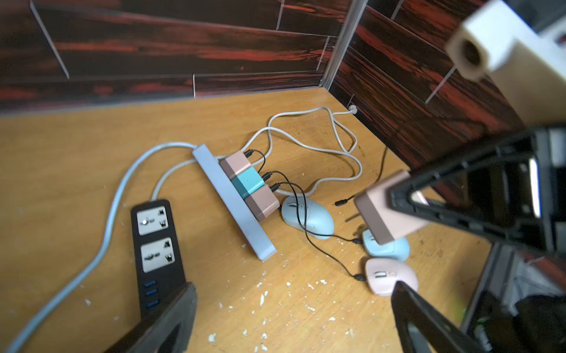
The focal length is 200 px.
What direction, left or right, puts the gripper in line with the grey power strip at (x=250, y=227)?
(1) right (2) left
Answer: (2) left
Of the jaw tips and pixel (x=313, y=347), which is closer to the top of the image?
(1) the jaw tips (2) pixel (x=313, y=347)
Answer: (1) the jaw tips
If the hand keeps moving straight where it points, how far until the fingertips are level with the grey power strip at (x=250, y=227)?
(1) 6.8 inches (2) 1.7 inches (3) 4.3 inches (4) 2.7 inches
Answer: (1) 6.8 inches
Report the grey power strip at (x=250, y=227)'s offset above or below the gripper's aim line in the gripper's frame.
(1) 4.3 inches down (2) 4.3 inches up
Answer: (1) 4.3 inches down
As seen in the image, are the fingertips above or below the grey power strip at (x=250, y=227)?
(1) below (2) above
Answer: (1) below
